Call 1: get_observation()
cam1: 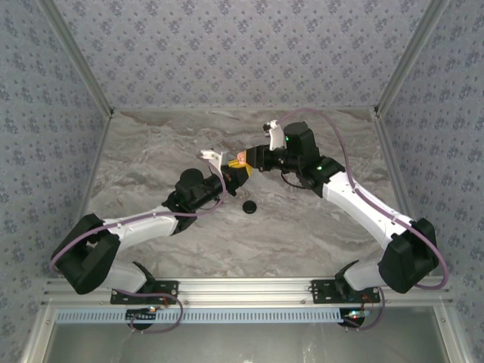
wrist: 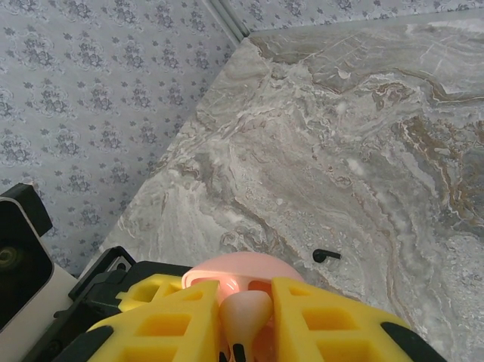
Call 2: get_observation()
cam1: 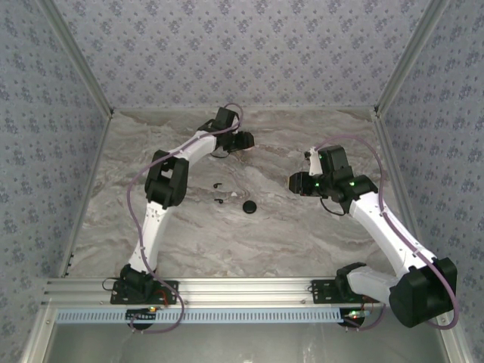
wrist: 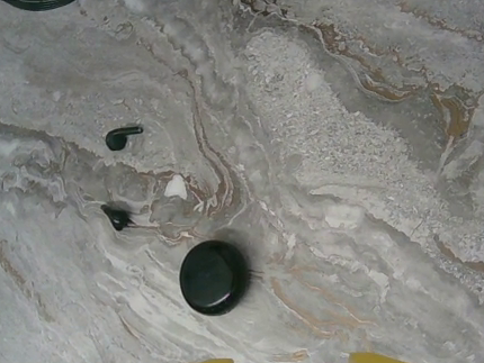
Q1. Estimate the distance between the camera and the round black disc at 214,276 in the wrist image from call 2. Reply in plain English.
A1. 27.8 cm from the camera.

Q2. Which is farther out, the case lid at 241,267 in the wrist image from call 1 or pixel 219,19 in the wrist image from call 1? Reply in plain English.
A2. Looks like pixel 219,19 in the wrist image from call 1.

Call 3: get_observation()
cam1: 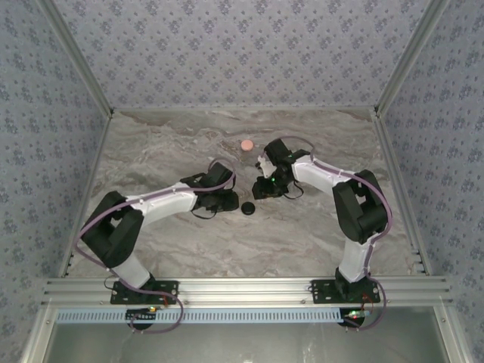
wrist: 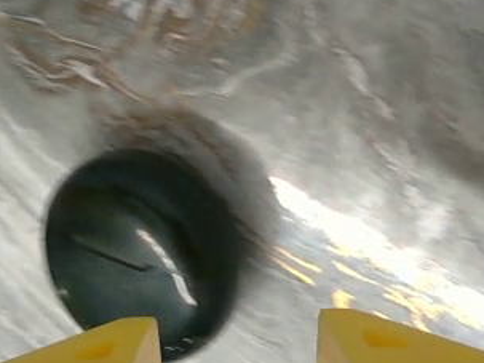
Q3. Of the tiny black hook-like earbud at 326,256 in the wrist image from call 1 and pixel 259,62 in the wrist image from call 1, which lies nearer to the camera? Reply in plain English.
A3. Closer: the tiny black hook-like earbud at 326,256 in the wrist image from call 1

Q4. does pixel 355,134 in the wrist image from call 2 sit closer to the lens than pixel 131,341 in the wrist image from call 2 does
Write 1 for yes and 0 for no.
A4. 1

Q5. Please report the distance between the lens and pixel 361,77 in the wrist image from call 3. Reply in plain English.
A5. Depth: 11.8 cm.

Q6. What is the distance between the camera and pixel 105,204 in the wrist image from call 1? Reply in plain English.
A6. Estimated at 67.7 cm.

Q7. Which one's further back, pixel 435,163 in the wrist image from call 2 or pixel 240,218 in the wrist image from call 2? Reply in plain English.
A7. Pixel 240,218 in the wrist image from call 2 is deeper.

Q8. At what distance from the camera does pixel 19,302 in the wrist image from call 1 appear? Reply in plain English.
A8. Its depth is about 11.8 cm.

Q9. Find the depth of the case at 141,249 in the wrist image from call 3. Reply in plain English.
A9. Looks like 13.1 cm.

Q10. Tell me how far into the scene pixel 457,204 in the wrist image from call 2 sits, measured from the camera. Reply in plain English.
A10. About 22.7 cm from the camera.

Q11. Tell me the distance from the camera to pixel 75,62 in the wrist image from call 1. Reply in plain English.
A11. 55.9 cm or so.

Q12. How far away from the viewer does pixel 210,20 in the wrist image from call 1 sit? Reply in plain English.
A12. Somewhere near 70.8 cm.

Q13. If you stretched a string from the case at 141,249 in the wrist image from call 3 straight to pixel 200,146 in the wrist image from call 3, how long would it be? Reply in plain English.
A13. Just about 2.6 cm.

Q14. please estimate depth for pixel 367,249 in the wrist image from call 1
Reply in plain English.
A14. The depth is 32.8 cm.

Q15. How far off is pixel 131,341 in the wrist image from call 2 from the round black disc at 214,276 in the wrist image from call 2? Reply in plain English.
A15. It comes to 10.3 cm.

